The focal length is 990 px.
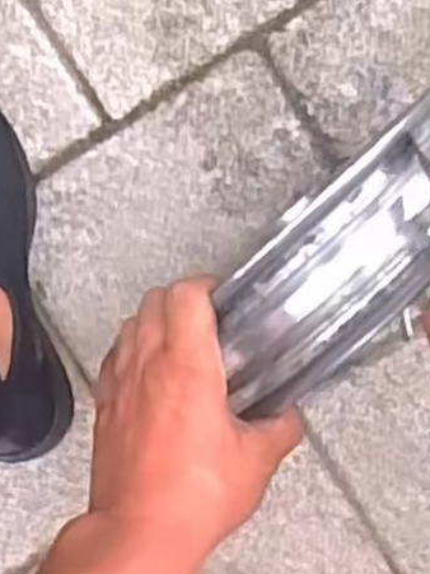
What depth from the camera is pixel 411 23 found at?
2.442 feet

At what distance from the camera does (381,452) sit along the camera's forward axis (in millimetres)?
765

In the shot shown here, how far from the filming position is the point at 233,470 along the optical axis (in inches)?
19.18

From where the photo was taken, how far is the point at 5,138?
74.6 cm

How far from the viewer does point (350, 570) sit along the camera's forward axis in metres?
0.77

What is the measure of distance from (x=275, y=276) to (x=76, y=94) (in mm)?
320

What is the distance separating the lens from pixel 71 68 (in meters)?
0.76

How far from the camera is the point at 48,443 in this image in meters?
0.74

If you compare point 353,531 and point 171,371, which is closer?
point 171,371

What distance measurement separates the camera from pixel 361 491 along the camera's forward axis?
76.8cm

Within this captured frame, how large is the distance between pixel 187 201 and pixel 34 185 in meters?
0.12

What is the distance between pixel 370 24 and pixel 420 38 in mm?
39

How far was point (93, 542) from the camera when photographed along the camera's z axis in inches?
17.39

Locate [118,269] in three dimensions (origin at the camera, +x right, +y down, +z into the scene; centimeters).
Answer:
(-7.4, -1.4, 76.5)

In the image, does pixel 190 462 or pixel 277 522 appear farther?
pixel 277 522

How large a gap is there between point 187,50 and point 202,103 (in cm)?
4.2

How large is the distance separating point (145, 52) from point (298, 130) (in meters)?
0.13

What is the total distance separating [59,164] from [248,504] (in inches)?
14.36

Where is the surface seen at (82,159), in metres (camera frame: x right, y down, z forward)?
(-0.102, -0.098, 0.762)

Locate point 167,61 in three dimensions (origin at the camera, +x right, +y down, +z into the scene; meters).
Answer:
(-0.036, -0.172, 0.752)
